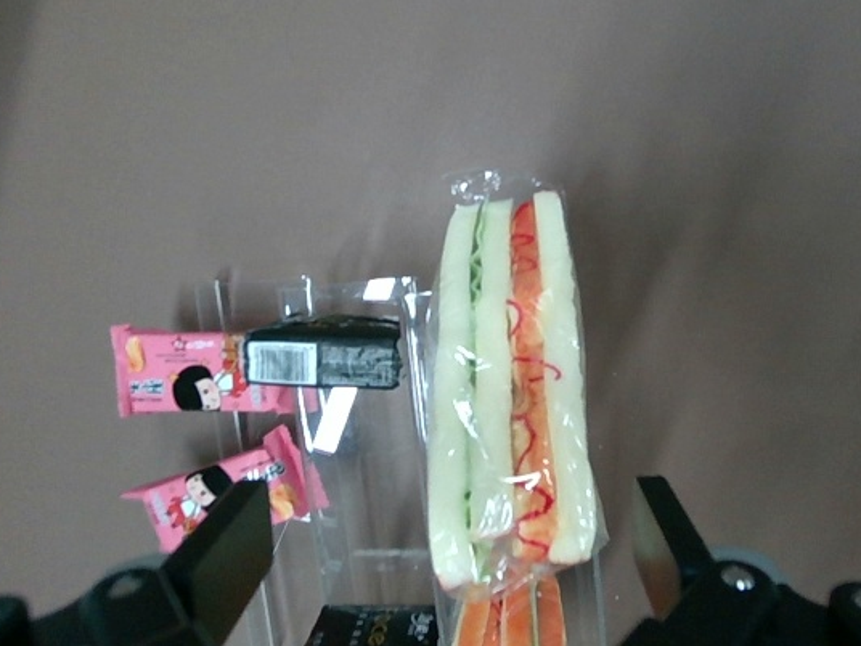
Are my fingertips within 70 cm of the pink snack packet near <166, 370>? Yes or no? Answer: Yes.
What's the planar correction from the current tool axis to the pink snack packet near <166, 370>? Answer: Left by 19.1 cm; down by 3.5 cm.
